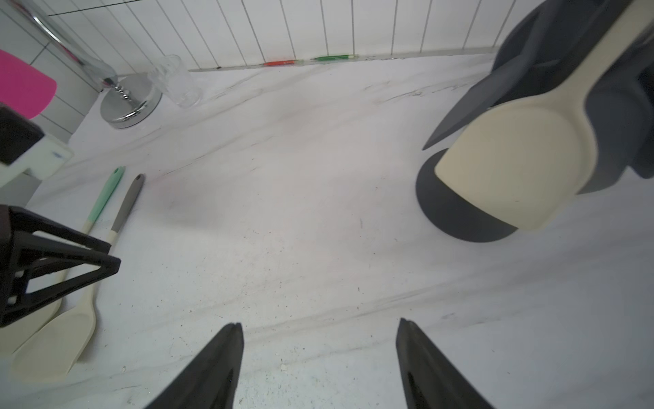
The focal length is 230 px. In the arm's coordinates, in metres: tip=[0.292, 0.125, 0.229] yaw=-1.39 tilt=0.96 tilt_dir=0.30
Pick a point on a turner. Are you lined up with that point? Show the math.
Turner: at (521, 159)
Spot straight below the gripper: (349, 335)
Offset right in the image ≈ 0.150 m
Offset up in the image ≈ 0.114 m
Image right, in the arm's axes = (cos(yaw), sin(yaw)) = (cos(-1.39), sin(-1.39)) = (0.180, -0.984)
Image up, in the arm's axes = (-sin(yaw), cos(yaw)) = (0.984, 0.180)
Move = offset right × image right + offset up × image up = 0.150 × (0.180, -0.984) + 0.114 × (0.984, 0.180) = (0.139, -0.127) m
Goal = tip + move = (0.292, 0.125) + (0.139, -0.127) = (0.431, -0.002) m
Distance to move = √(0.139² + (-0.127)²) = 0.188 m
Lined up (within 0.02 m)? 0.188 ≥ 0.02, so no
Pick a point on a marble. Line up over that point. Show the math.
Marble: at (278, 233)
Spot straight below the gripper: (349, 335)
Offset right in the image ≈ -0.102 m
Offset up in the image ≈ 0.130 m
Image right, in the arm's axes = (cos(yaw), sin(yaw)) = (cos(-1.39), sin(-1.39)) = (0.180, -0.984)
Image up, in the arm's axes = (-sin(yaw), cos(yaw)) = (0.984, 0.180)
Move = offset right × image right + offset up × image up = -0.102 × (0.180, -0.984) + 0.130 × (0.984, 0.180) = (0.110, 0.124) m
Goal = tip + move = (0.292, 0.125) + (0.110, 0.124) = (0.402, 0.249) m
Distance to move = √(0.110² + 0.124²) = 0.166 m
Already lined up (within 0.02 m)? 0.166 ≥ 0.02, so no
